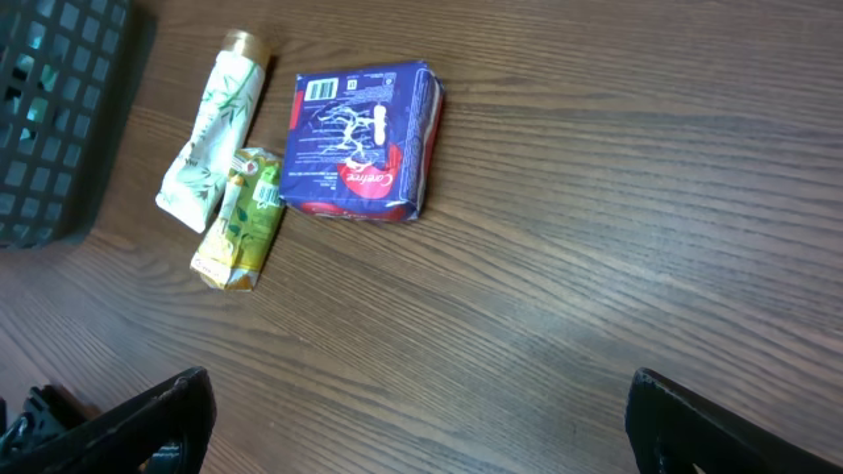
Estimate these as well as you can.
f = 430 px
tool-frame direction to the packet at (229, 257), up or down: down
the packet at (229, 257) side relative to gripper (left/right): left
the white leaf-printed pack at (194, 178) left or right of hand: left
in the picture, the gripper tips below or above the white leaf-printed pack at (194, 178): below
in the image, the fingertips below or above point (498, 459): above
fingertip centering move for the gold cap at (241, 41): left by 18.2 cm; up by 7.1 cm
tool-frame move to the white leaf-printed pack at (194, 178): left by 22.6 cm; down by 5.4 cm; forward by 33.8 cm
